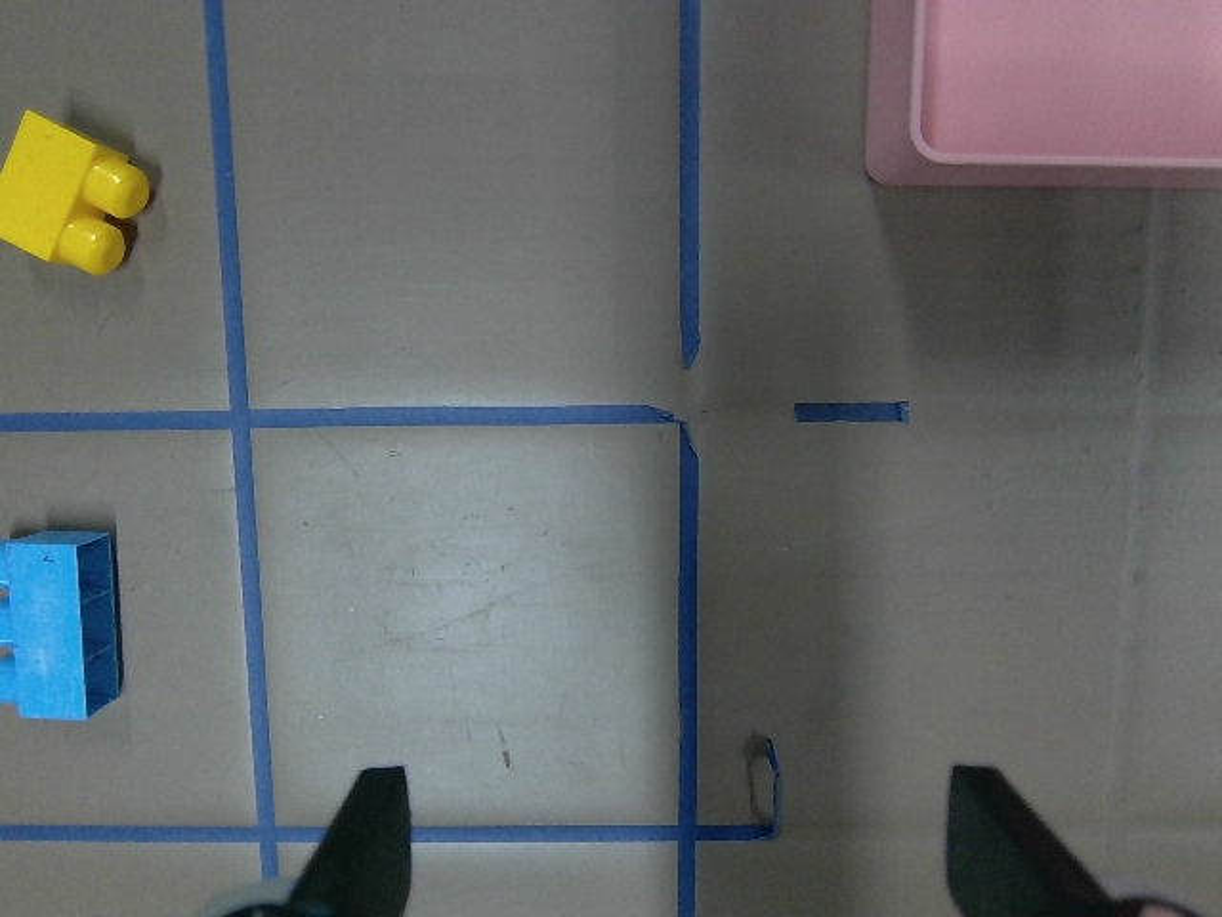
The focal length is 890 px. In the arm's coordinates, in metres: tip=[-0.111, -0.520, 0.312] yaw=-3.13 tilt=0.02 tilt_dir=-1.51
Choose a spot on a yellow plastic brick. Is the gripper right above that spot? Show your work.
Yellow plastic brick: pixel (65, 182)
Going straight down, the gripper lands at: (644, 513)
Gap right in the picture: about -0.279 m
Gap up in the picture: about 0.173 m
Picture right, in the arm's axes = (cos(yaw), sin(yaw)) = (cos(-3.13), sin(-3.13)) = (-1.000, -0.012)
Picture up, in the arm's axes = (-sin(yaw), cos(yaw)) = (0.012, -1.000)
Move = gap right * picture right + gap up * picture up = -0.279 * (-1.000, -0.012) + 0.173 * (0.012, -1.000) = (0.281, -0.170) m
Goal = tip + move = (-0.111, -0.520) + (0.281, -0.170) = (0.170, -0.690) m
Length of the move = sqrt(0.281^2 + (-0.170)^2) = 0.328 m
Lined up (within 0.02 m)? 0.328 >= 0.02, so no
